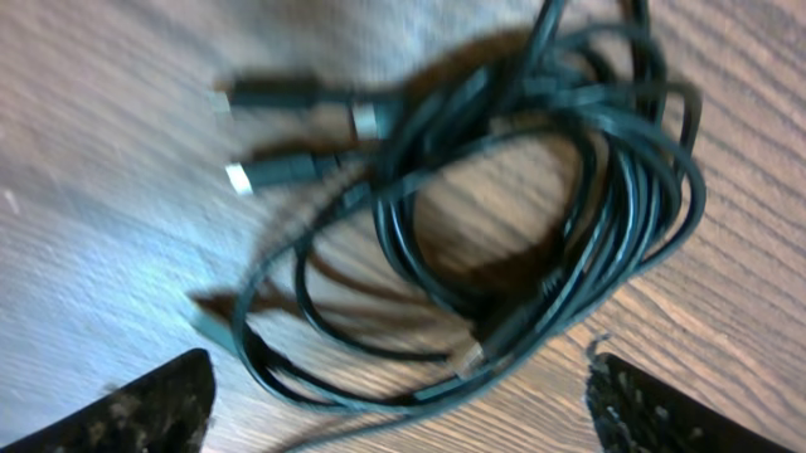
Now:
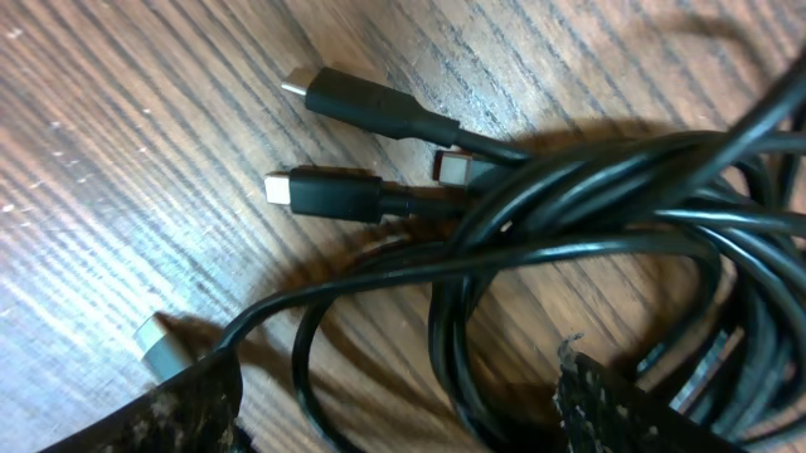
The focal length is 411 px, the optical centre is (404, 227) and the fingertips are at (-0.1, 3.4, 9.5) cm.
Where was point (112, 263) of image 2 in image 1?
[138, 265]
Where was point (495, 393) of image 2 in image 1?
[462, 278]
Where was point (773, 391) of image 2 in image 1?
[658, 214]
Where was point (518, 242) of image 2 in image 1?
[421, 164]
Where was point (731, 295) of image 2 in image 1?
[609, 154]
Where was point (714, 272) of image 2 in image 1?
[585, 141]
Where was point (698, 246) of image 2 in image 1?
[560, 124]
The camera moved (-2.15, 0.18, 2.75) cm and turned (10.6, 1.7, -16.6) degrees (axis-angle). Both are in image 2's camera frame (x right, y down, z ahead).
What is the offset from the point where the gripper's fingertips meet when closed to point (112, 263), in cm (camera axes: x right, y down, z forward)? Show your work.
Same point in image 1: (138, 265)
Lens distortion: small
Without the rotation = (138, 265) rotated by (-10.6, -1.7, 16.6) degrees = (105, 261)
Shift in x = 105 - 112 = -7 px, too small to triangulate
Depth by eye ≈ 10.8 cm
Right of the camera = (x - centre x) × depth / focal length = (112 - 404) × 10.8 / 411 = -7.7 cm
Down from the camera = (y - centre y) × depth / focal length = (263 - 227) × 10.8 / 411 = 0.9 cm
Offset = (right, down, depth) - fingertips = (-7.7, 0.9, 10.8) - (-0.1, 3.4, 9.5) = (-7.6, -2.5, 1.3) cm
Would closing now pinch that exact spot? no
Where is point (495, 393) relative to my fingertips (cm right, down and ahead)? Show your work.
Same point in image 1: (462, 278)
Lens distortion: small
Without the rotation = (462, 278) rotated by (-10.6, -1.7, 16.6) degrees = (423, 370)
Shift in x = 423 - 495 = -72 px
Pixels from centre = 423 - 404 = 19 px
Depth = (focal length × move right - pixels from centre × move ahead) / shift = (411 × (-2.15) - 19 × 2.75) / (-72) = (-883.65 - 52.25) / (-72) = -935.9 / (-72) = 13.0 cm
Right of the camera = (x - centre x) × depth / focal length = (495 - 404) × 13.0 / 411 = 2.9 cm
Down from the camera = (y - centre y) × depth / focal length = (393 - 227) × 13.0 / 411 = 5.3 cm
Offset = (right, down, depth) - fingertips = (2.9, 5.3, 13.0) - (-0.1, 3.4, 9.5) = (3.0, 1.9, 3.5) cm
Would closing now pinch that exact spot? no
